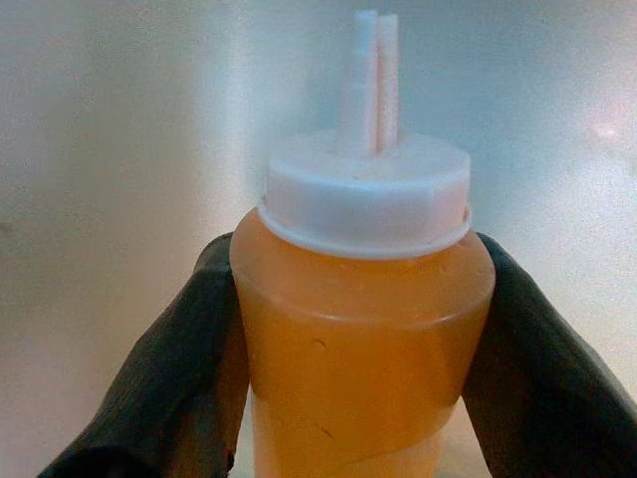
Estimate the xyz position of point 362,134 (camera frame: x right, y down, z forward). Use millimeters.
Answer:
(8, -17, 67)

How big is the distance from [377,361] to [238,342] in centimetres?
2.3

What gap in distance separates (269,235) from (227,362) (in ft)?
0.070

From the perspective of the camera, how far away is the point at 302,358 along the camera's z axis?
0.201ft

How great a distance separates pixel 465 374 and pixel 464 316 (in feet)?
0.055

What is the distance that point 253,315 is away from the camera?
0.064m

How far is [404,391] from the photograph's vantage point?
0.063m

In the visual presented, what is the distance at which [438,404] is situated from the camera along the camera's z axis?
0.070m

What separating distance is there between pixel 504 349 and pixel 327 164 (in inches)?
1.56

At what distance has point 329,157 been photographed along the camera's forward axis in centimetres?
6.4

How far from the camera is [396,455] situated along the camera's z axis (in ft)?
0.237

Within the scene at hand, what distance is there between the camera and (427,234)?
0.062 metres

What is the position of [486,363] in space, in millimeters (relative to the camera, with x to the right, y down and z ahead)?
(28, 22, 67)

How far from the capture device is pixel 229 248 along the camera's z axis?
72 millimetres

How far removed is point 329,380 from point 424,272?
0.022m

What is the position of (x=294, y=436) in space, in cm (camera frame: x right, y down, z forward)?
(-0.4, 3.6, 7.2)

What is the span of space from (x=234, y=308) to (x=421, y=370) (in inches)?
1.22

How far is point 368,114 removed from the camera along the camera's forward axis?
6.6 cm
